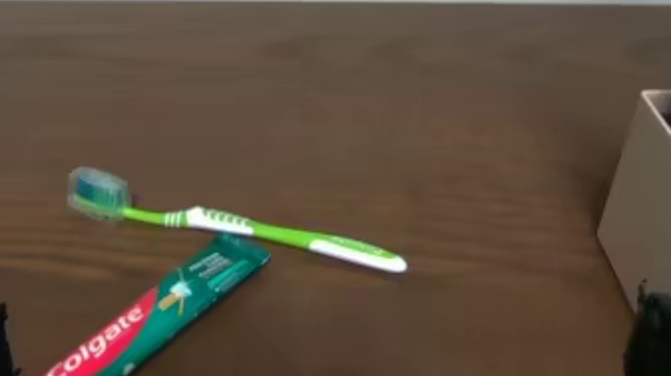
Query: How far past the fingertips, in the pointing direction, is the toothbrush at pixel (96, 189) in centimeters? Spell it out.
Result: twenty-three centimetres
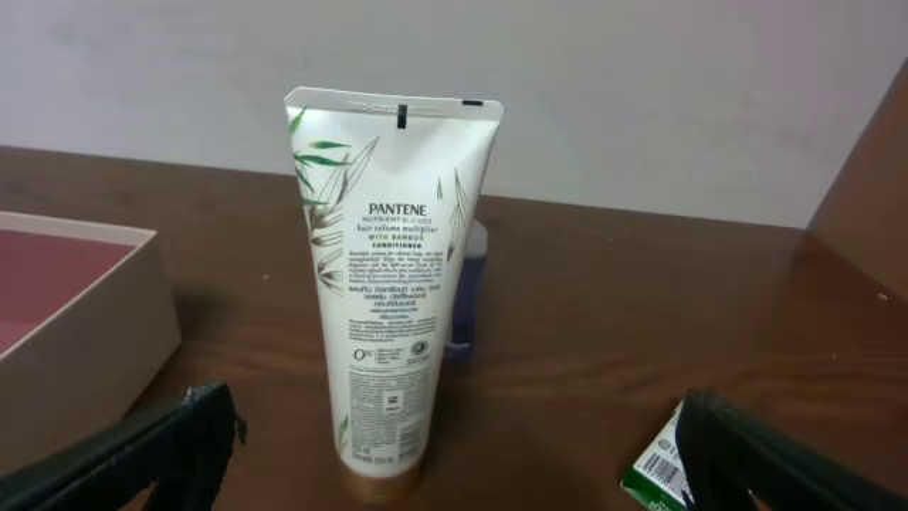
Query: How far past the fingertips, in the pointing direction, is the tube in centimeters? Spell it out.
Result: nine centimetres
